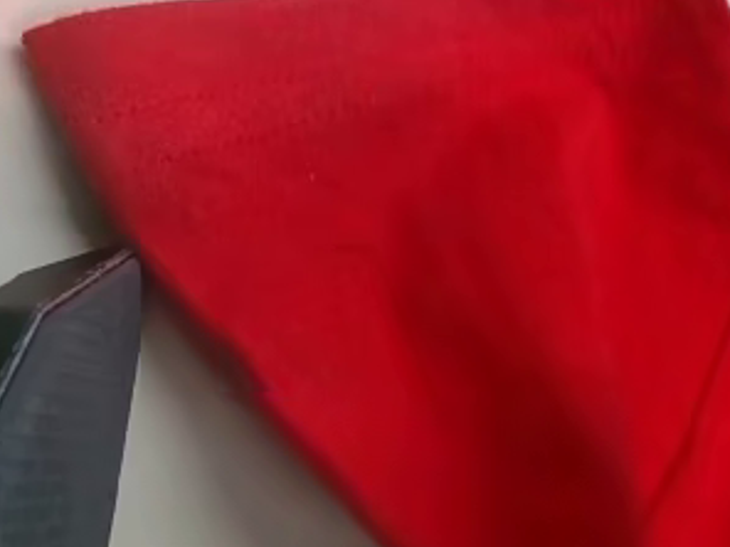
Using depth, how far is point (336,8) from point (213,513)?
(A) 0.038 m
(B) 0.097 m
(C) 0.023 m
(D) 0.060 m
D
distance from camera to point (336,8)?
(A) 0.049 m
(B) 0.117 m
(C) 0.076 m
B
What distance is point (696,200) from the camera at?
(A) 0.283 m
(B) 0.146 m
B
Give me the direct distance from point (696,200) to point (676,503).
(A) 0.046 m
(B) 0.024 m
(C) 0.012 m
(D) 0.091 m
A
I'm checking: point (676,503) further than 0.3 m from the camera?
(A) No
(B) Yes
A
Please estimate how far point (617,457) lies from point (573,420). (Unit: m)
0.006 m
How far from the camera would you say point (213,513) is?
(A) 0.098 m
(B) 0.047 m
A
